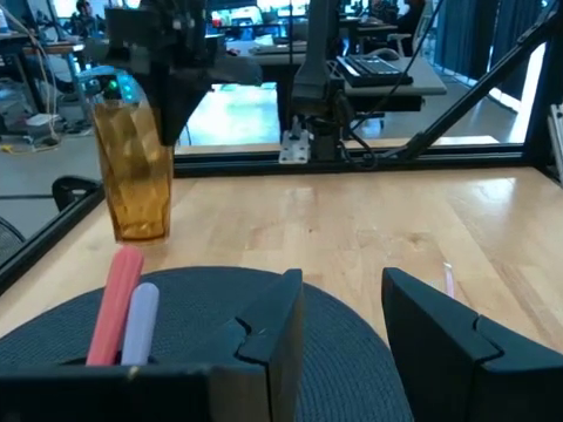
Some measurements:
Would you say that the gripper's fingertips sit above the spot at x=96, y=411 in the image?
Yes
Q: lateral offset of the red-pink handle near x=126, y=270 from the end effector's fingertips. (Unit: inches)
Left: 5 in
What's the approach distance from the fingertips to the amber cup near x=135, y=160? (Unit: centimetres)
29 cm
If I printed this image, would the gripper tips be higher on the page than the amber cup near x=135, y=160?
No
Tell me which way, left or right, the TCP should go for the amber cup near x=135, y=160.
Left
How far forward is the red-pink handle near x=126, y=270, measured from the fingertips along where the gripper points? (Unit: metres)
0.12 m
